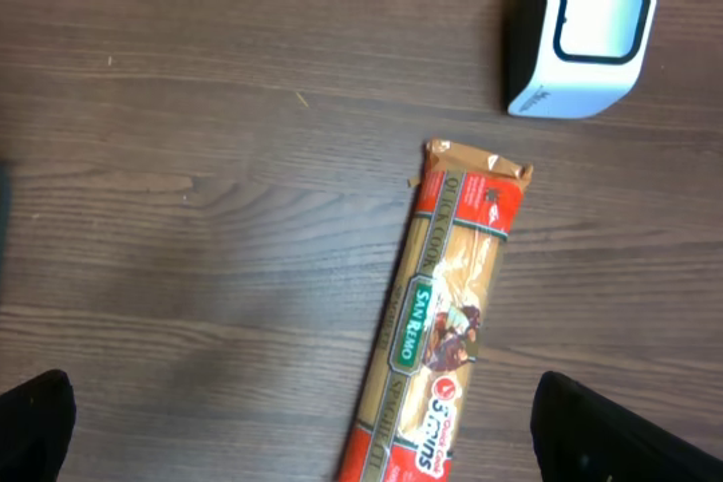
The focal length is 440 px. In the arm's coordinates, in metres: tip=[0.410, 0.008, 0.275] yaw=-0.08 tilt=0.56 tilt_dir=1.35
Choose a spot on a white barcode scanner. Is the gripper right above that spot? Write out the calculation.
White barcode scanner: pixel (577, 39)
Where the gripper would land: (267, 314)
Offset right in the picture ≈ 0.243 m
Offset up in the picture ≈ 0.224 m
Picture right, in the arm's axes = (cos(yaw), sin(yaw)) = (cos(-0.08), sin(-0.08)) = (0.997, -0.080)
Picture up, in the arm's axes = (-sin(yaw), cos(yaw)) = (0.080, 0.997)
Move = offset right × picture right + offset up × picture up = 0.243 × (0.997, -0.080) + 0.224 × (0.080, 0.997) = (0.260, 0.204) m
Target = tip + move = (0.410, 0.008) + (0.260, 0.204) = (0.670, 0.212) m
Length of the move = √(0.260² + 0.204²) = 0.330 m
Lined up (within 0.02 m)? 0.330 ≥ 0.02, so no
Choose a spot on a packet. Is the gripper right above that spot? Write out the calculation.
Packet: pixel (475, 182)
Where the gripper would land: (267, 314)
Offset right in the picture ≈ 0.169 m
Offset up in the picture ≈ 0.112 m
Picture right, in the arm's axes = (cos(yaw), sin(yaw)) = (cos(-0.08), sin(-0.08)) = (0.997, -0.080)
Picture up, in the arm's axes = (-sin(yaw), cos(yaw)) = (0.080, 0.997)
Move = offset right × picture right + offset up × picture up = 0.169 × (0.997, -0.080) + 0.112 × (0.080, 0.997) = (0.177, 0.098) m
Target = tip + move = (0.410, 0.008) + (0.177, 0.098) = (0.587, 0.106) m
Length of the move = √(0.177² + 0.098²) = 0.202 m
Lined up (within 0.02 m)? 0.202 ≥ 0.02, so no
